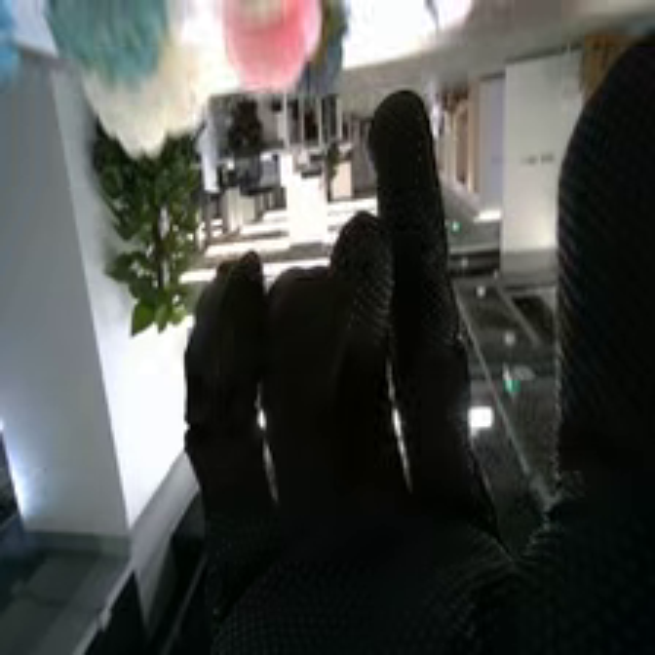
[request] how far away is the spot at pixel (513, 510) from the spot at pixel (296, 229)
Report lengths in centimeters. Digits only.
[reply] 367
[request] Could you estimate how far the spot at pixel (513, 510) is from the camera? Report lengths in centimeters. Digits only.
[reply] 260
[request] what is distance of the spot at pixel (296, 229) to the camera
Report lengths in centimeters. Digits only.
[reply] 521
